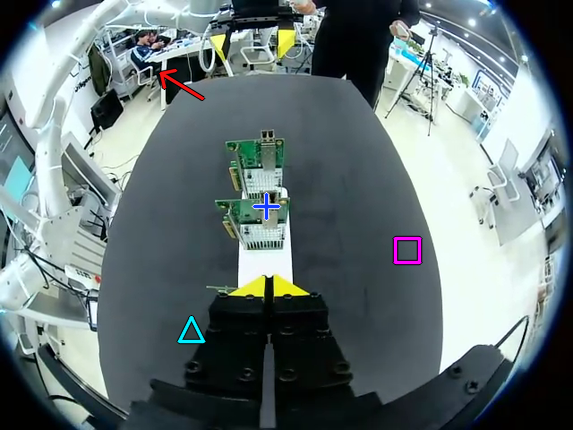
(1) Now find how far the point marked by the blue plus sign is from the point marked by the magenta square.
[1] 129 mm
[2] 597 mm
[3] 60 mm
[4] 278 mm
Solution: 4
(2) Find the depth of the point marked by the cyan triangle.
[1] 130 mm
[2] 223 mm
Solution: 2
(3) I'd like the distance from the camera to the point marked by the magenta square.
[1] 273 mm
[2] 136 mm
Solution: 1
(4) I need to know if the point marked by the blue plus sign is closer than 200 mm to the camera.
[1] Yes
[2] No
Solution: 1
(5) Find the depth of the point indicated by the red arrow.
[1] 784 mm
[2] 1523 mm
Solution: 2
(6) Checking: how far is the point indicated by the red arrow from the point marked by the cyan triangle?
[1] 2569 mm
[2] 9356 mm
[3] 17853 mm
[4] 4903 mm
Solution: 1
